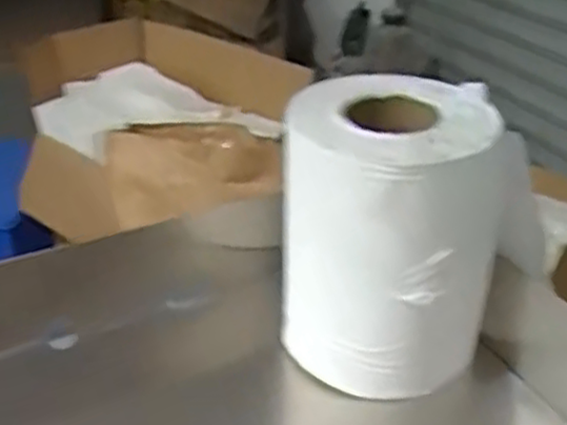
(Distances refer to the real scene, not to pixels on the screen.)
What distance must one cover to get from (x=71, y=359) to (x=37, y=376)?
0.04 meters

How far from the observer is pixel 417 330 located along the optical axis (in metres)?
0.61

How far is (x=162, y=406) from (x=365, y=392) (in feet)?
0.79

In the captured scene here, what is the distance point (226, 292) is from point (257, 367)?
0.09 metres

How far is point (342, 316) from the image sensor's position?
626mm

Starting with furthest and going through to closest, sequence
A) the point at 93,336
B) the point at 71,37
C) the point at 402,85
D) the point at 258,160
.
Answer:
1. the point at 71,37
2. the point at 258,160
3. the point at 93,336
4. the point at 402,85

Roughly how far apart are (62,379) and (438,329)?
35.9 cm

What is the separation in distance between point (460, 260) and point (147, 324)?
12.47 inches

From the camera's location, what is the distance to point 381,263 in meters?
0.59

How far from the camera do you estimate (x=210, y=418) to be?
2.654 feet

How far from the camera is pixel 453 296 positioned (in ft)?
1.99

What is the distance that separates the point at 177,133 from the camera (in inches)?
64.94

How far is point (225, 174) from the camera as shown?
1.37 metres

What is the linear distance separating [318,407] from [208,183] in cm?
65.5

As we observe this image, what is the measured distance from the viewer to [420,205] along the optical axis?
1.771 feet

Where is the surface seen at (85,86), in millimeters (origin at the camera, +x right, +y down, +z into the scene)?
(-559, -355, 2147)

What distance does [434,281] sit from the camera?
587 mm

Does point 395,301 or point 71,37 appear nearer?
point 395,301

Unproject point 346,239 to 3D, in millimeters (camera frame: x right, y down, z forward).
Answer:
(49, 21, 591)

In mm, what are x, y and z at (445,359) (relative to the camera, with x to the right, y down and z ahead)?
(139, 126, 646)

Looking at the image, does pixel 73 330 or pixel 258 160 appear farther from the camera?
pixel 258 160

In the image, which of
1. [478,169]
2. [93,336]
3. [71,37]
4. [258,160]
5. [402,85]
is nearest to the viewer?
[478,169]
